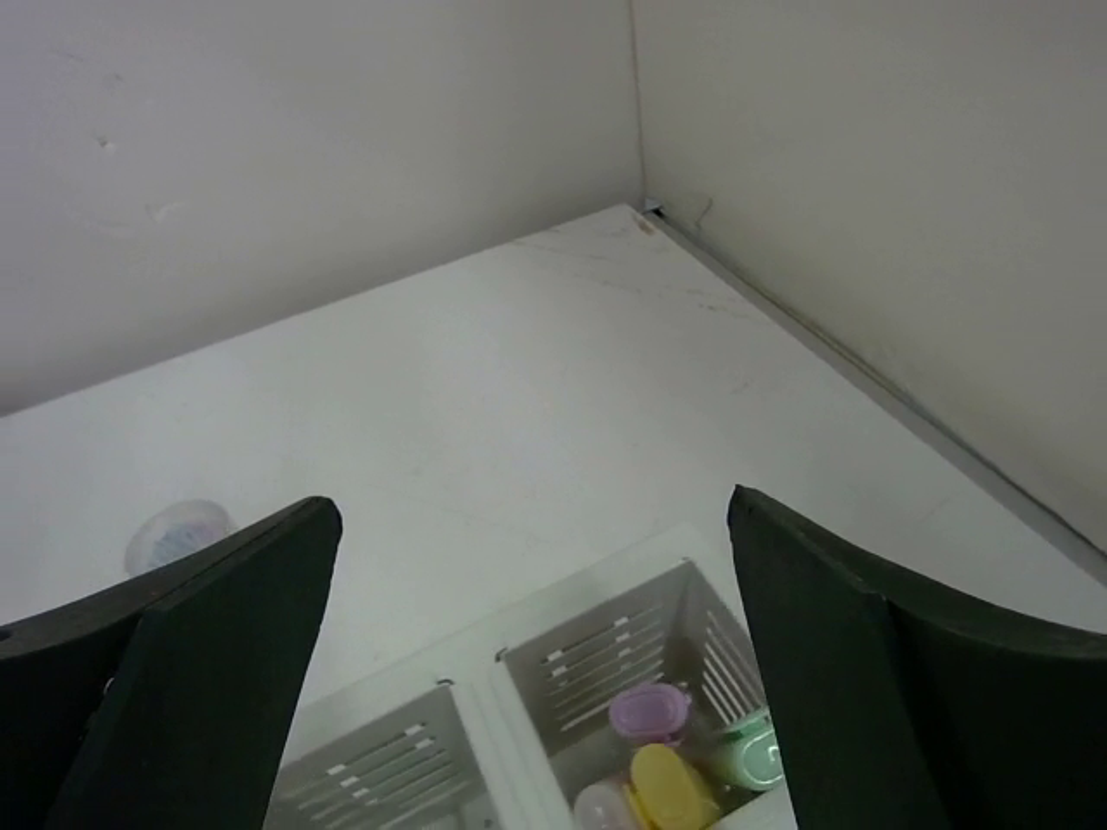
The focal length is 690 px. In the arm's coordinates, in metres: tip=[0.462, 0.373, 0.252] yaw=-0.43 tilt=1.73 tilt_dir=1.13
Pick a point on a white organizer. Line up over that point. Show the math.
White organizer: at (481, 734)
Spot straight below the gripper: below the image
Gap right in the image ≈ -0.025 m
Gap up in the image ≈ -0.007 m, after correcting for the viewing angle (in raw pixels, the point is above the landing spot)
Image right, in the arm's axes = (cos(yaw), sin(yaw)) = (cos(-0.43), sin(-0.43)) = (0.909, -0.417)
Image up, in the arm's axes = (-sin(yaw), cos(yaw)) = (0.417, 0.909)
Move = gap right × image right + gap up × image up = -0.025 × (0.909, -0.417) + (-0.007) × (0.417, 0.909) = (-0.026, 0.004) m
Goal = tip + move = (0.462, 0.373) + (-0.026, 0.004) = (0.436, 0.377) m
Distance to move = √((-0.026)² + 0.004²) = 0.026 m
Lined up to begin with (within 0.02 m)? 0.026 ≥ 0.02, so no
